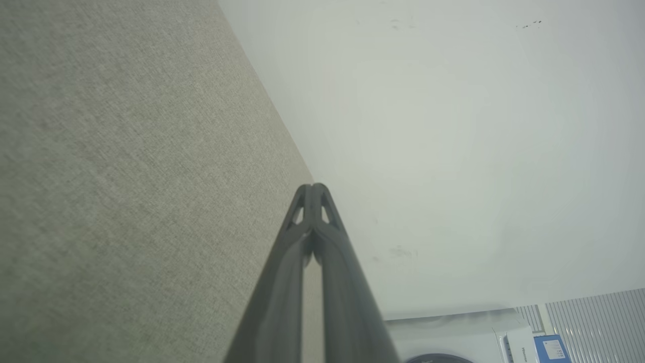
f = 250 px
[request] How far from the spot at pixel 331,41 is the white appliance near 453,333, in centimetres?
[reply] 121
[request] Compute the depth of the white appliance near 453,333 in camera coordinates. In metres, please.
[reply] 1.02
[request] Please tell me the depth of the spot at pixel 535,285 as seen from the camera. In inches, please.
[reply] 36
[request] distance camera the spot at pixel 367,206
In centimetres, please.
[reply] 78
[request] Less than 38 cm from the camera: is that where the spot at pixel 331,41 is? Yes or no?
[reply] No
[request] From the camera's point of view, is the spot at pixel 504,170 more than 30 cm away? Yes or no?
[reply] Yes
